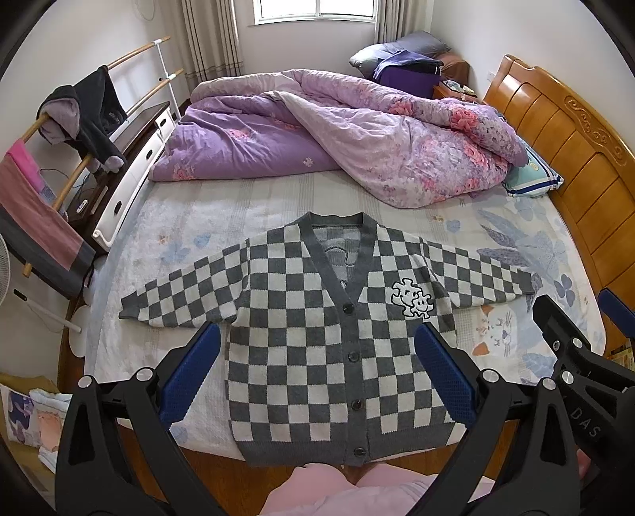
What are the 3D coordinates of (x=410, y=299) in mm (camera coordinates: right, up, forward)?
(238, -118, 585)

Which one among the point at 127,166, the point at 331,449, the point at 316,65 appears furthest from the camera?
the point at 316,65

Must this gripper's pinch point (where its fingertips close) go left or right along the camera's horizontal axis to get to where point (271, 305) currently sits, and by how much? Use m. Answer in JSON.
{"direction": "left", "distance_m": 0.114}

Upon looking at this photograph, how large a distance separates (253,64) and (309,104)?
2.392m

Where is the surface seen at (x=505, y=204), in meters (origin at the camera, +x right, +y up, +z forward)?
(0.784, 0.206, 0.777)

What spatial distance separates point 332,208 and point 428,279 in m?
0.364

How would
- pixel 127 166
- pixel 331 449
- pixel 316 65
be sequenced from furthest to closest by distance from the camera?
pixel 316 65, pixel 127 166, pixel 331 449

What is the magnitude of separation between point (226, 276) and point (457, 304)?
2.071 ft

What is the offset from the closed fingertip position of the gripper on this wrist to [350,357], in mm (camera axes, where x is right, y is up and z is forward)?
(74, -201, 385)

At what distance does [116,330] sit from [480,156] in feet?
4.613

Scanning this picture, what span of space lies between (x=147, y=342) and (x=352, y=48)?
3367 millimetres

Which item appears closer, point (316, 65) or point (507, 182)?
point (507, 182)

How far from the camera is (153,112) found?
4.828 ft

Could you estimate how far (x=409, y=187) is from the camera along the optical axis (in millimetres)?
710

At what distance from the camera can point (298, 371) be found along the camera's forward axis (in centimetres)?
50.2

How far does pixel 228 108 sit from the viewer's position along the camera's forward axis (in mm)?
960

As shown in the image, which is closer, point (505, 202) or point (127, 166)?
point (505, 202)

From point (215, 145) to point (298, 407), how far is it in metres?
0.927

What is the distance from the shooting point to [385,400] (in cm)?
45.8

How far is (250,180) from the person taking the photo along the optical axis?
841 mm

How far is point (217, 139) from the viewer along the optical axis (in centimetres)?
84.8

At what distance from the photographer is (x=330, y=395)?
472mm

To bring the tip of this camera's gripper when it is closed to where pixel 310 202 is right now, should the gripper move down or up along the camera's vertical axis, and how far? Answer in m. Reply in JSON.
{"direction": "up", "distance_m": 0.201}

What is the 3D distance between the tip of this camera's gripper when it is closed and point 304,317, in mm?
454

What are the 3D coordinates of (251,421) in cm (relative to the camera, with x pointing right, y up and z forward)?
(-15.1, -37.7, 43.7)

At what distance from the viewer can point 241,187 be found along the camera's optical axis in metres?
0.820

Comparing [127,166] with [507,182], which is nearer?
[507,182]
